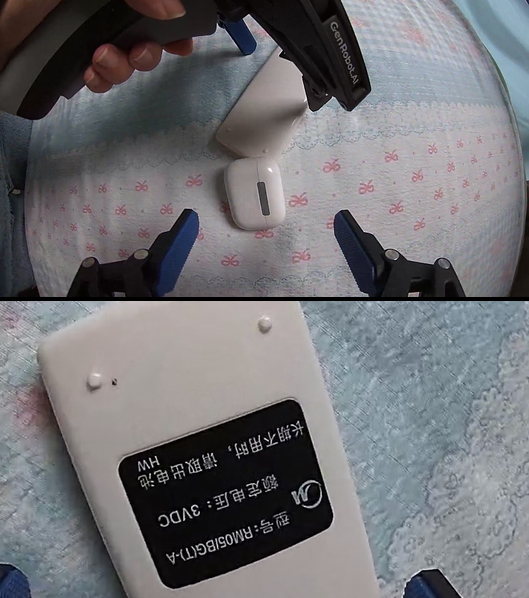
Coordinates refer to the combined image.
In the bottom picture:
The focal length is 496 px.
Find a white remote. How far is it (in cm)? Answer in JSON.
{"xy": [219, 541], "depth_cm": 8.9}
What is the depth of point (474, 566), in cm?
11.4
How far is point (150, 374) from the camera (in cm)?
8.5
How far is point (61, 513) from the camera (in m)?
0.095
